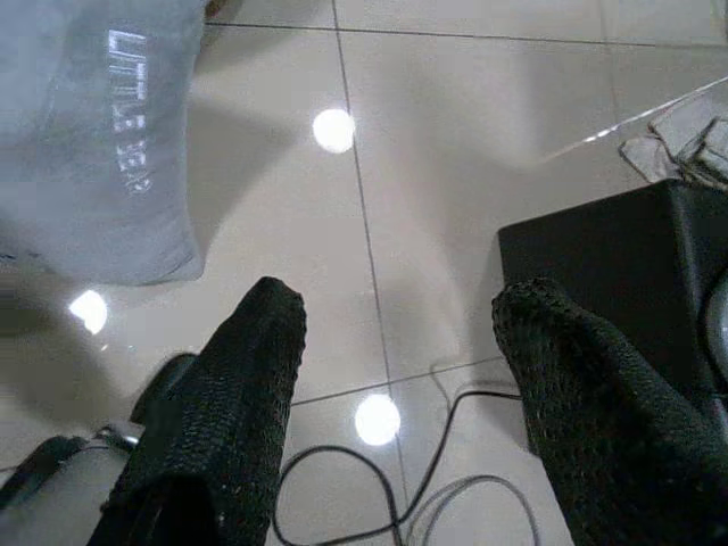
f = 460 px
> what is distance of point x=342, y=510 to the camera
Use millimetres. Return JSON.
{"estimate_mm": 694}
> Which has the lower depth value, point x=511, y=222 or point x=314, y=403? Return JSON.
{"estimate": "point x=314, y=403"}
> How much distance separates the camera from point x=691, y=102, in millimetres? Return JSON.
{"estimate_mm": 976}
> Is point x=551, y=451 nearer to the point the photo was taken from than point x=581, y=163? Return JSON.
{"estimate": true}
